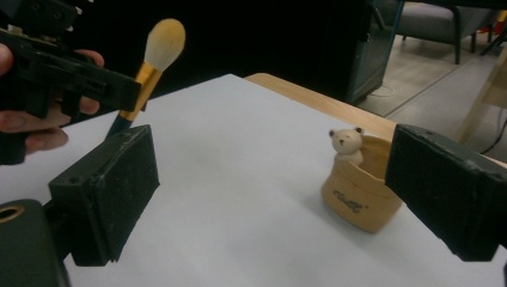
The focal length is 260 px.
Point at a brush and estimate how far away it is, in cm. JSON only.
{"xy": [163, 40], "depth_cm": 18.5}
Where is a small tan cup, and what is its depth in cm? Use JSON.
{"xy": [360, 197], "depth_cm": 25.5}
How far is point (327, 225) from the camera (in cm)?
28.5
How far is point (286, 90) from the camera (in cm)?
61.3
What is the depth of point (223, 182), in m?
0.34
